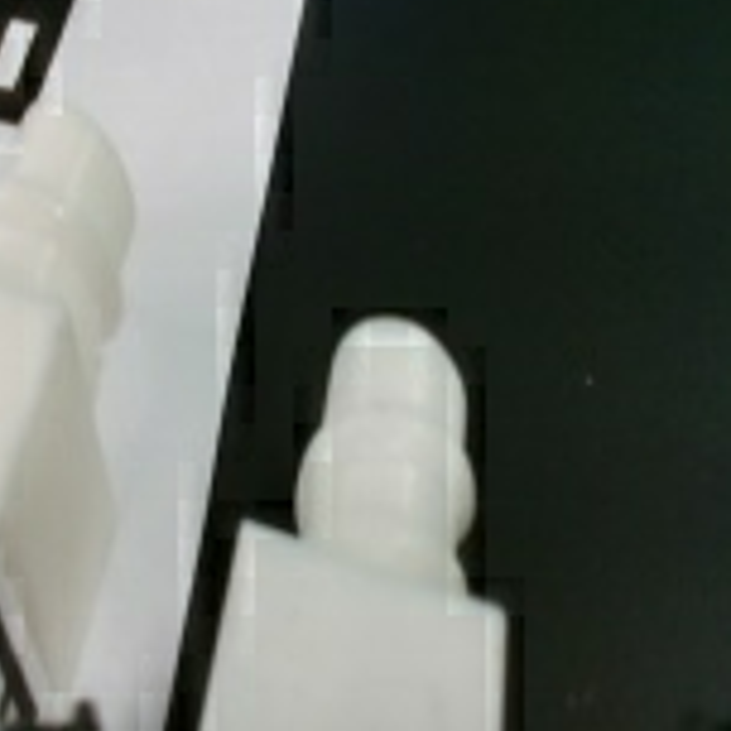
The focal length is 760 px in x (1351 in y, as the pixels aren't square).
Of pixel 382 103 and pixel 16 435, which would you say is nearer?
pixel 16 435

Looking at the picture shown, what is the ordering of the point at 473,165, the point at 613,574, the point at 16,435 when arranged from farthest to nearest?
the point at 473,165 → the point at 613,574 → the point at 16,435

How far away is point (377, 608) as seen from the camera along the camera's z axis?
0.262 ft

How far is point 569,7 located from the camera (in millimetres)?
166

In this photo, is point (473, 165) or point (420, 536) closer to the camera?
point (420, 536)

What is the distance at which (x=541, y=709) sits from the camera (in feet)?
0.356

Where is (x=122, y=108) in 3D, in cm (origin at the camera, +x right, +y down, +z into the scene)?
(-4.8, -2.9, 14.9)

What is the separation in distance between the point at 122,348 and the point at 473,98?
0.074 metres

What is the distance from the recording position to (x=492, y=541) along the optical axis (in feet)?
0.387

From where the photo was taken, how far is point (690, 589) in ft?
0.382

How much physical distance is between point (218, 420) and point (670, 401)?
7.5cm

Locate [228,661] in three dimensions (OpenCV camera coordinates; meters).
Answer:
(-0.014, 0.017, 0.077)

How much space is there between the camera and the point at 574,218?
0.471 feet

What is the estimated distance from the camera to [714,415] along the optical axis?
0.421ft

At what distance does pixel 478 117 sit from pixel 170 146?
0.061 metres

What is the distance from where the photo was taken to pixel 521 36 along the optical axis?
0.162 metres

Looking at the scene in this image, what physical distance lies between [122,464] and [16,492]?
0.103 feet

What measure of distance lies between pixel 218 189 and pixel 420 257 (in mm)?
38

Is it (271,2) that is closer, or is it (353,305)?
(353,305)

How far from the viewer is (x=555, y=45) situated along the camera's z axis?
161 millimetres

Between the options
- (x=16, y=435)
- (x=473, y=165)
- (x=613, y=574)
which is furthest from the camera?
(x=473, y=165)

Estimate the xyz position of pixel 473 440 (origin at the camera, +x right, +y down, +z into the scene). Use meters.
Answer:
(0.018, 0.007, 0.125)

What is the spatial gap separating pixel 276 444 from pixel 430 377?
3.4 cm
